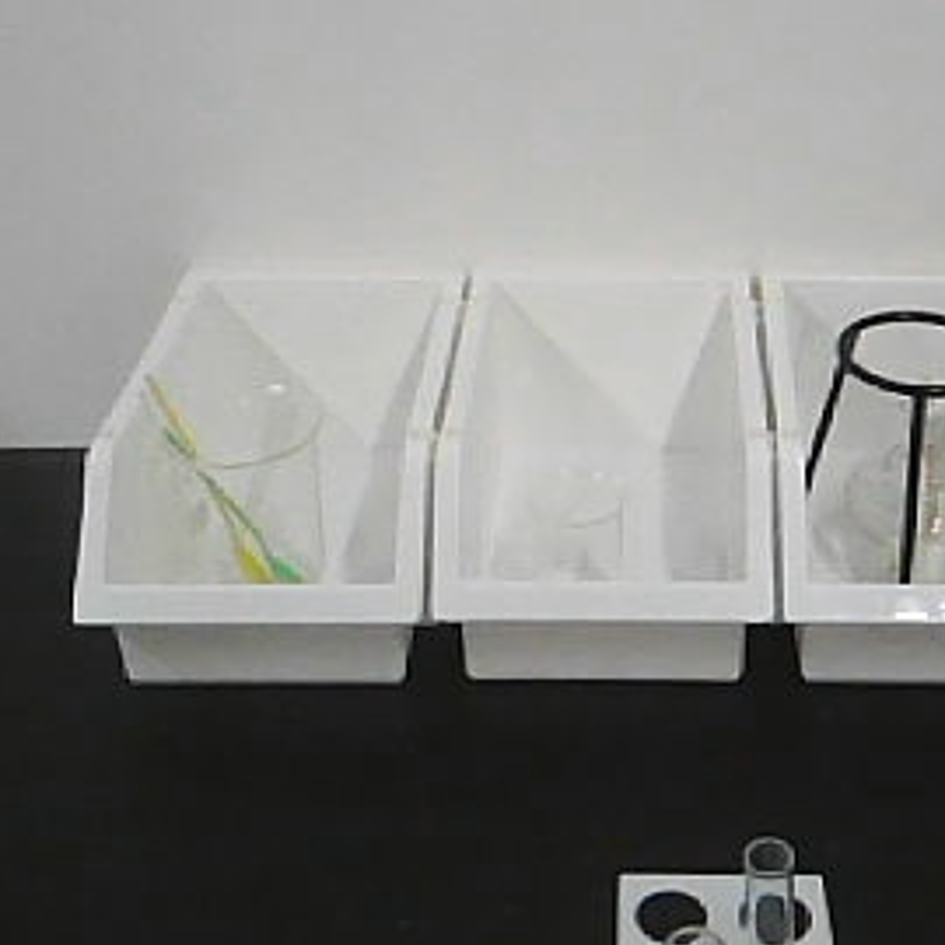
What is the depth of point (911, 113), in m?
0.92
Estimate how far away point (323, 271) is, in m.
0.95
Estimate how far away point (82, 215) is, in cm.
94.2
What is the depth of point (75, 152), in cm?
92.8
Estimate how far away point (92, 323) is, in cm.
96.9
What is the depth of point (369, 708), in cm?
80.5
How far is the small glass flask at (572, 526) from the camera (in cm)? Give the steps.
Actual size ≈ 5.7 cm
Opposite edges: (519, 526), (624, 526)
Apparent size = 624 - 519 = 105 px
Focal length ≈ 1720 px
Depth = focal length · actual size / apparent size = 1720 · 5.7 / 105 = 93.4 cm
